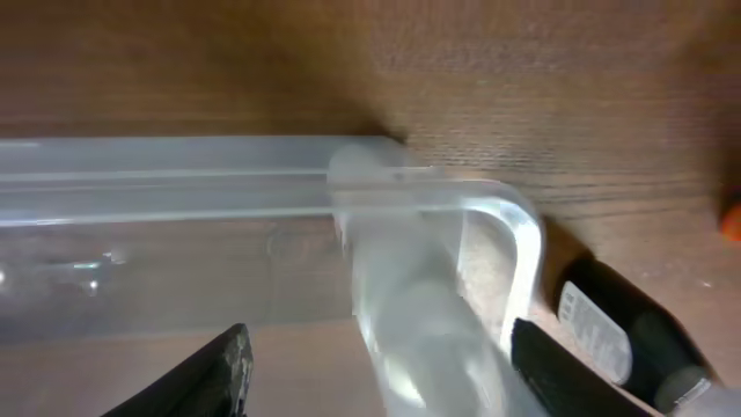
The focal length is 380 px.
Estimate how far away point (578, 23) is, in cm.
17.8
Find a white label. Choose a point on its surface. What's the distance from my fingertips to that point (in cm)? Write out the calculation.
Where the fingertips would meet: pixel (366, 345), depth: about 9.5 cm
White label: pixel (620, 330), depth: about 19.2 cm
Ahead = object depth - fingertip depth = 19.2 - 9.5 = 9.7 cm
Right of the fingertips: about 13.0 cm
Down from the fingertips: about 2.9 cm
Total distance = sqrt(ahead^2 + right^2 + down^2) = sqrt(9.7^2 + 13.0^2 + 2.9^2) = 16.5 cm
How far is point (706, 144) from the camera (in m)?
0.216
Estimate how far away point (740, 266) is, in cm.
26.2
